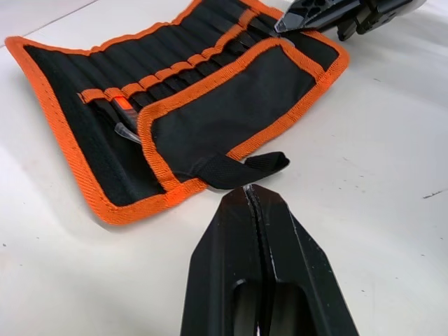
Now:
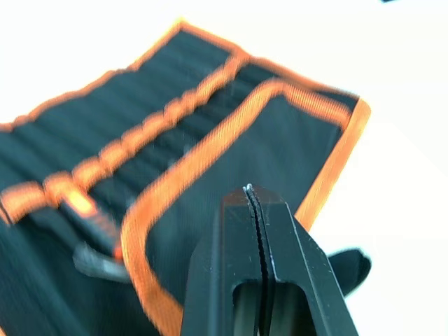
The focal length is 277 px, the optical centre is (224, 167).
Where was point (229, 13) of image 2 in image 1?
out of view
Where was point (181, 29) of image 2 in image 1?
out of view
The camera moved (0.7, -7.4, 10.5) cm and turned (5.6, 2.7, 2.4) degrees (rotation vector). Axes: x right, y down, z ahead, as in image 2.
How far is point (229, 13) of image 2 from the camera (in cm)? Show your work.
In image 1: out of view, so can't triangulate
Depth by eye ≈ 26.7 cm
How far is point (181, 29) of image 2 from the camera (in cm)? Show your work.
In image 1: out of view, so can't triangulate
Depth by eye ≈ 23.3 cm
